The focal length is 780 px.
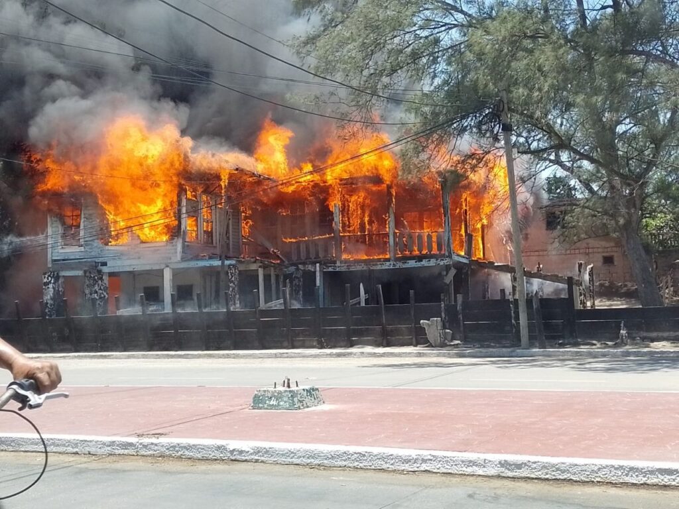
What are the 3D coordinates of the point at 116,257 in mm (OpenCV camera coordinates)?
(-8272, 111, 28734)

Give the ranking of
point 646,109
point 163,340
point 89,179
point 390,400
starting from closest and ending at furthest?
point 390,400 < point 646,109 < point 163,340 < point 89,179

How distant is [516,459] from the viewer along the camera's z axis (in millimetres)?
5527

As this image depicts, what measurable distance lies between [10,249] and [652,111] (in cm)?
2774

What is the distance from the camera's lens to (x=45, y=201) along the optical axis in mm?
30500

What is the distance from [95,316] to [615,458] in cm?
2171

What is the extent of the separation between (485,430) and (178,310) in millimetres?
23184

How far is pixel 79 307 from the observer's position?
30.8 meters

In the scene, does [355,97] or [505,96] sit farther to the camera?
[355,97]

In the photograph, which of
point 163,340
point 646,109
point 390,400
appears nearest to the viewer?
point 390,400

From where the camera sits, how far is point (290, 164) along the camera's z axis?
2884 centimetres

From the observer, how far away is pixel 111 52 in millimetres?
29203

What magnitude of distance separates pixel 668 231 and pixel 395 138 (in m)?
12.7

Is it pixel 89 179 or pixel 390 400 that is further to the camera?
pixel 89 179

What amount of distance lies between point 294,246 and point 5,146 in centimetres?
1249

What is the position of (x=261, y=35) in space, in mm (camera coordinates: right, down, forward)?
(-2951, -8301, 29359)

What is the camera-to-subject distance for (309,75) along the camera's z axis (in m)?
26.6

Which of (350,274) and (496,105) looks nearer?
(496,105)

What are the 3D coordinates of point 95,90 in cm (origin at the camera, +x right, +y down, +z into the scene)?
(-935, -628, 2966)

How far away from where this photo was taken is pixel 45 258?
1313 inches

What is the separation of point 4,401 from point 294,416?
5413 mm

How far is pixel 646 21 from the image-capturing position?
52.1 ft

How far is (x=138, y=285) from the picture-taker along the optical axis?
3000 cm
